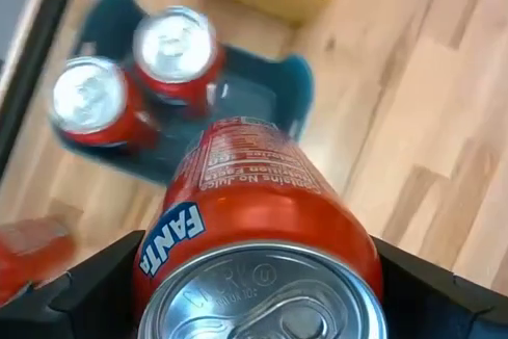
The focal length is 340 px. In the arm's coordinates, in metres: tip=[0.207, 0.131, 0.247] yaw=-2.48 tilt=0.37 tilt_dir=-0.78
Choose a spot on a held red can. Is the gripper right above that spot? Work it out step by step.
Held red can: pixel (263, 256)
Where the gripper would land: (250, 246)
Gap right in the picture ≈ 0.001 m
Gap up in the picture ≈ 0.004 m
Picture right, in the arm's axes = (cos(yaw), sin(yaw)) = (cos(-2.48), sin(-2.48)) = (-0.789, -0.614)
Picture up, in the arm's axes = (-sin(yaw), cos(yaw)) = (0.614, -0.789)
Move = gap right × picture right + gap up × picture up = 0.001 × (-0.789, -0.614) + 0.004 × (0.614, -0.789) = (0.002, -0.004) m
Target = tip + move = (0.207, 0.131) + (0.002, -0.004) = (0.209, 0.127) m
Length of the move = √(0.002² + (-0.004)²) = 0.004 m
Lined up (within 0.02 m)? 0.004 < 0.02, so yes
